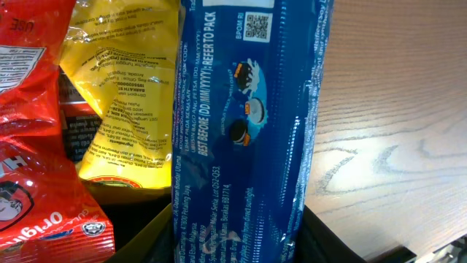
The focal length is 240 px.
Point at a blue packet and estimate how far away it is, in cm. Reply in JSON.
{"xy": [253, 43], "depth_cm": 5.4}
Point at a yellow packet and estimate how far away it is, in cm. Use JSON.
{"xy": [117, 63], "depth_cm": 9.8}
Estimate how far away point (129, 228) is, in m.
0.153
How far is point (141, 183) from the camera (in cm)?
12.0
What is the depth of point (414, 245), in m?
0.415
